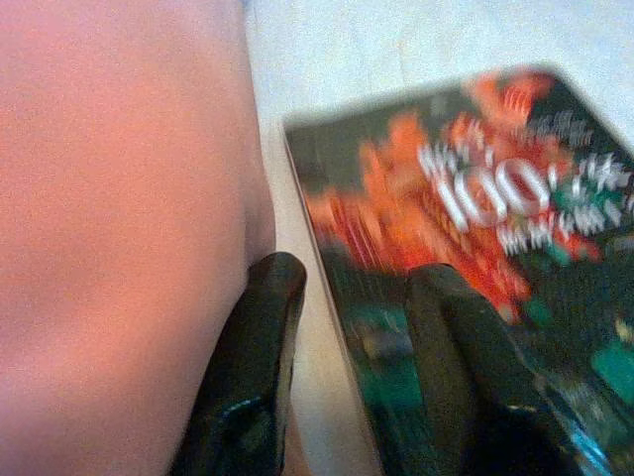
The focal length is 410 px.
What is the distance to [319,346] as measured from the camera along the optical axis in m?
0.13

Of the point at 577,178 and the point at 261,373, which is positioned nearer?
the point at 261,373

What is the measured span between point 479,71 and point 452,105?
34 millimetres

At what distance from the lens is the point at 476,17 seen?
0.24 m

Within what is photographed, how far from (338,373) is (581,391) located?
0.07 meters

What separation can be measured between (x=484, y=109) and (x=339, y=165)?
76 mm

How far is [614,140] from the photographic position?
0.578ft

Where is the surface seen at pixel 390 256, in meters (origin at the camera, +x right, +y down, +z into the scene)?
(0.026, 0.006, 0.148)

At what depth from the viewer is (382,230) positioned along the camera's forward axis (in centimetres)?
15.4

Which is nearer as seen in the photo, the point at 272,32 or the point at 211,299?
the point at 211,299

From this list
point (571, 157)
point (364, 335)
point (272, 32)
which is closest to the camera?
point (364, 335)

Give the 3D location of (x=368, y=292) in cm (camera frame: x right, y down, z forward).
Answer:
(1.7, 1.8, 14.1)

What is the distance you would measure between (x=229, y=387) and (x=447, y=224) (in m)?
0.12

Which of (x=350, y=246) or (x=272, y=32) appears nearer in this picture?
(x=350, y=246)

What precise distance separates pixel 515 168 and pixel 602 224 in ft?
0.13

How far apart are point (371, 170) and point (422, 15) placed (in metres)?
0.13

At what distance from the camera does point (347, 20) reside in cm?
23.7

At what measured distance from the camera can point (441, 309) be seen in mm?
74

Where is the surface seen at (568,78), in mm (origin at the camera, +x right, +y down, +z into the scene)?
(125, -81, 201)

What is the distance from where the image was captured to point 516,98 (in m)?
0.19

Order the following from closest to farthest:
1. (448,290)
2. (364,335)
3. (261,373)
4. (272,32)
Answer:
(261,373), (448,290), (364,335), (272,32)

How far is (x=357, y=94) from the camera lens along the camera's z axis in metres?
0.20

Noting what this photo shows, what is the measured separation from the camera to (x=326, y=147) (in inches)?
6.98
